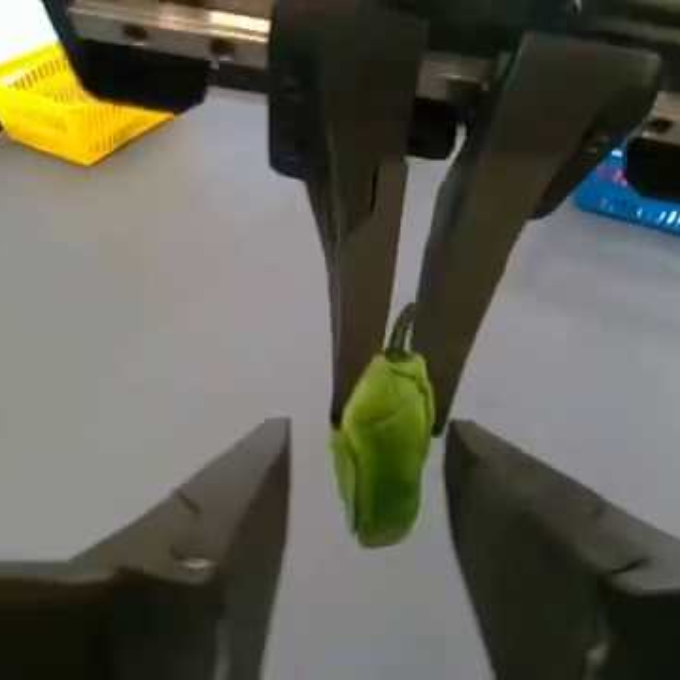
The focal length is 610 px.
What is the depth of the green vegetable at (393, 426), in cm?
10.8
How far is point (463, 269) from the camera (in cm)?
11.6
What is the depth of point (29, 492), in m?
0.287
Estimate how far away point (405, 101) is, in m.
0.114
